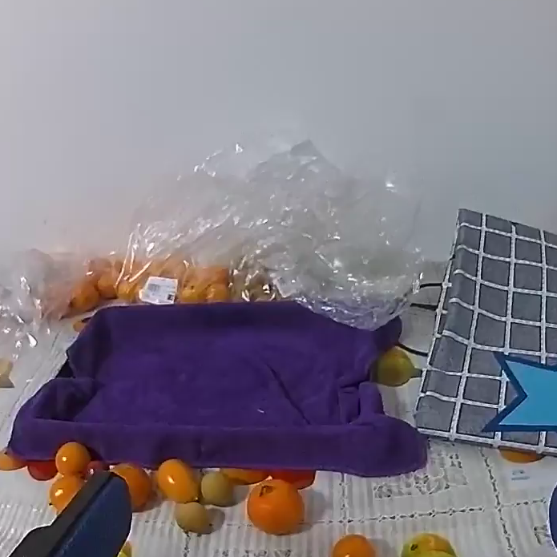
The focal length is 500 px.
Test: the large orange seen at (275, 507) width greater than 2 cm? Reply YES or NO. YES
